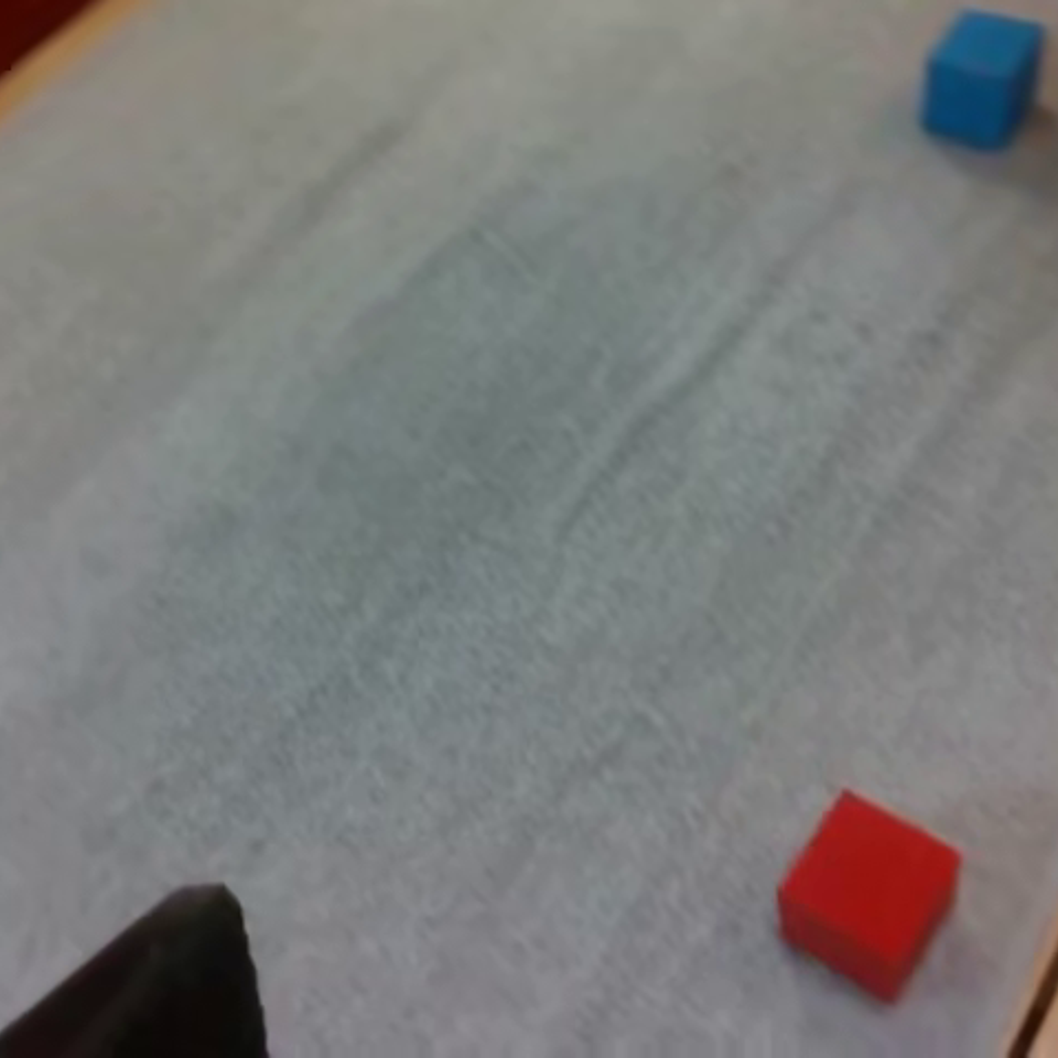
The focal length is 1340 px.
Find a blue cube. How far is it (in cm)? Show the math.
Pixel: (979, 80)
Edges: (924, 66), (1031, 92)
Size in the image = √((1031 − 924)² + (92 − 66)²) = 110 px
True size ≈ 5.0 cm
Depth = focal length × true size / size in the image = 1340 × 5.0 / 110 = 60.9 cm
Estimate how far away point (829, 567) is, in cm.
49.3
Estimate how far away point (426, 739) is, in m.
0.48
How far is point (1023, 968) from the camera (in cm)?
40.1
